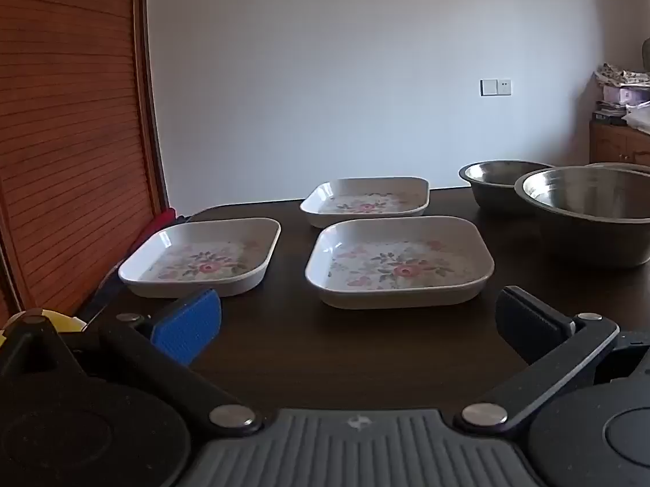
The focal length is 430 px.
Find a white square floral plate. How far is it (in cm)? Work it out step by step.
Pixel: (425, 261)
Endpoints: (306, 266), (492, 258)
Size in the image = √((492 - 306)² + (266 - 258)²) = 186 px
Actual size ≈ 15.5 cm
Distance from the camera = focal length · actual size / size in the image = 430 · 15.5 / 186 = 35.8 cm
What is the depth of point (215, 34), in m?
2.054
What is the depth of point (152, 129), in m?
1.247
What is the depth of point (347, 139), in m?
2.189
